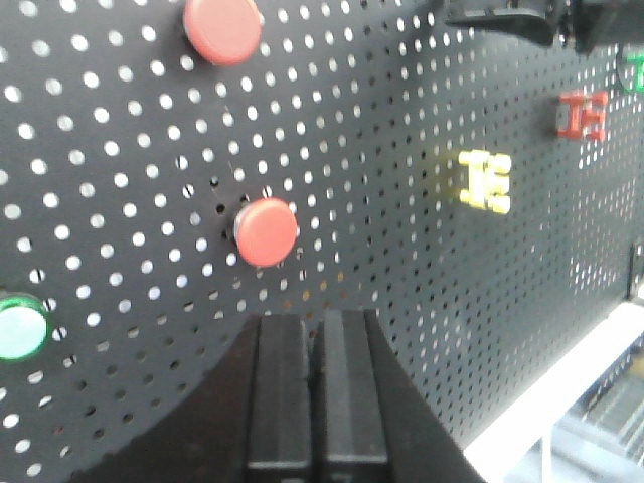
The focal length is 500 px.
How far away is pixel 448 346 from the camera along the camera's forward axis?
464 mm

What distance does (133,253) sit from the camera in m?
0.26

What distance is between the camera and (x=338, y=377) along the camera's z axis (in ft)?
0.28

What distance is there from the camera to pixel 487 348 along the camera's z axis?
1.661 feet

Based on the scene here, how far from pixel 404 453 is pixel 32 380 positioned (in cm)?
23.8

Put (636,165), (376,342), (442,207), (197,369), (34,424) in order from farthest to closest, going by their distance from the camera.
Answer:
1. (636,165)
2. (442,207)
3. (197,369)
4. (34,424)
5. (376,342)

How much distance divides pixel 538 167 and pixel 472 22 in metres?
0.21

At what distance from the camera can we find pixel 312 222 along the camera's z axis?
0.34 metres

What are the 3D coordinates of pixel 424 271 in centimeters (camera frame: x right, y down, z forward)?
(9.5, 4.3, 41.7)

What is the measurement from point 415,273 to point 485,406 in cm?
22.0

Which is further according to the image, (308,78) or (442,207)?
(442,207)

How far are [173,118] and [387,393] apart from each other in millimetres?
214

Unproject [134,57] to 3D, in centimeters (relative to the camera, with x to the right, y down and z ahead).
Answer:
(-8.6, -7.9, 24.3)

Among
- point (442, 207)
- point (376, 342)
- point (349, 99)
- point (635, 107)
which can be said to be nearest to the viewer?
point (376, 342)

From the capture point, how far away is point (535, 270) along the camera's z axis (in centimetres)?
53.4

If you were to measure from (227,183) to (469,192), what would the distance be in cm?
21.2

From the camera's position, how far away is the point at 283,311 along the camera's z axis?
0.33 m

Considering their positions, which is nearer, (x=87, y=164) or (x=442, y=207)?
(x=87, y=164)

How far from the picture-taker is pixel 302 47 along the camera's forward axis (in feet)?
0.99

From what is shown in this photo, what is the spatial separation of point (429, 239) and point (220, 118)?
8.39 inches

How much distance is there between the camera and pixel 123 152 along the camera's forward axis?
0.817 feet

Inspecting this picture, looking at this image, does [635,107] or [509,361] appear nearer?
[509,361]

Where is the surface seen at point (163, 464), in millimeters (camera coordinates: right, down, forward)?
(-18, 30, 62)
